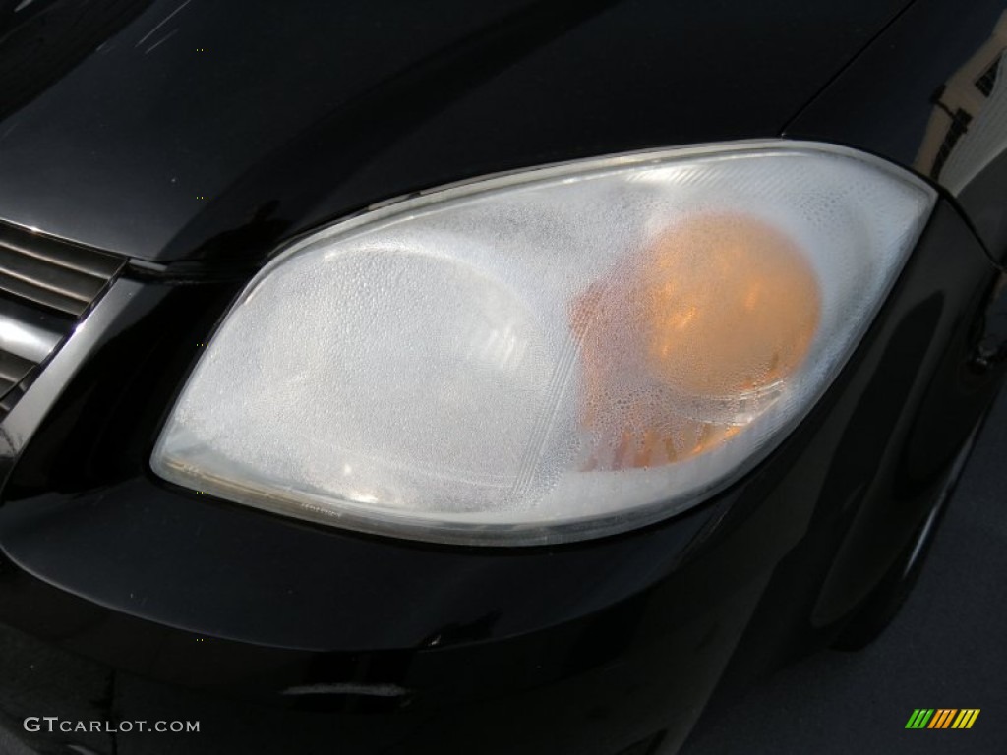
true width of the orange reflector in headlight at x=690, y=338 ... 108 mm
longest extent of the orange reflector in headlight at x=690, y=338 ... 162 mm
